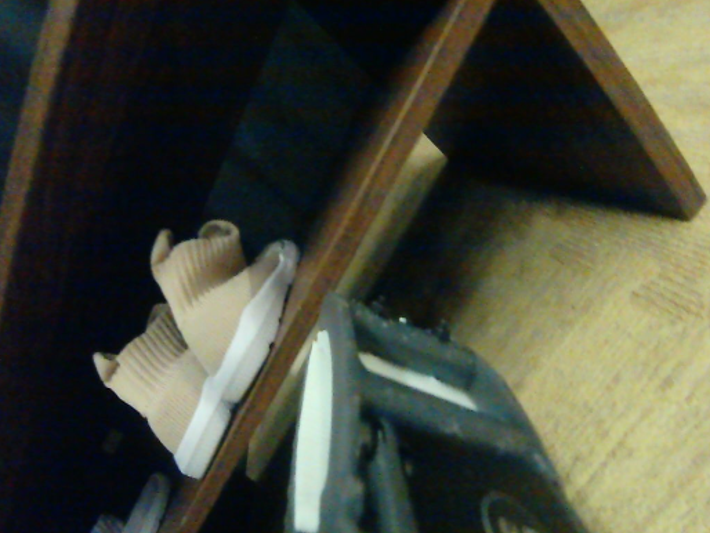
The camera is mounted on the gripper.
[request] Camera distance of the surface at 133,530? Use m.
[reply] around 0.334 meters
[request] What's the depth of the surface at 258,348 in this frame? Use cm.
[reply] around 20.0 centimeters
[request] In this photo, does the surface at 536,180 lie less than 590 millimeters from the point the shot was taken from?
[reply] yes
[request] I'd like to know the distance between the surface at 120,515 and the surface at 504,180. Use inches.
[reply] around 16.2 inches
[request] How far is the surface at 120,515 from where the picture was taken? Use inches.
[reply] around 13.9 inches
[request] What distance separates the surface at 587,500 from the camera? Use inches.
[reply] around 6.9 inches
